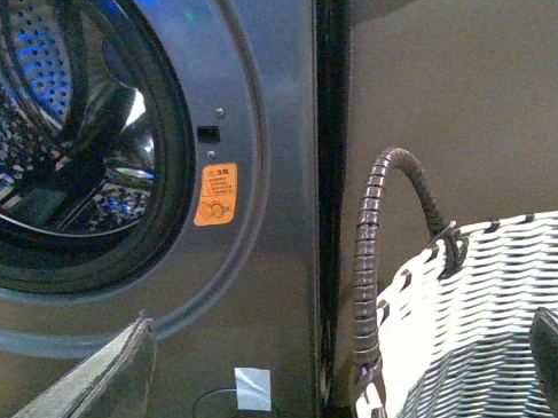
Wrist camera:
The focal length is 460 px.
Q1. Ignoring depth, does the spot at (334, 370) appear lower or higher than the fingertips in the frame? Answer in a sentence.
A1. The spot at (334, 370) is lower in the frame.

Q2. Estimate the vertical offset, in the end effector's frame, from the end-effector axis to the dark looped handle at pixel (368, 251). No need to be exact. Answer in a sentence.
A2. You'd move 5 cm down.

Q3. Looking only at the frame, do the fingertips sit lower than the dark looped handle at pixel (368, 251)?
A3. Yes.

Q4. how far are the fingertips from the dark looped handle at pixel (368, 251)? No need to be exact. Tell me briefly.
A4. 11 cm from the fingertips.

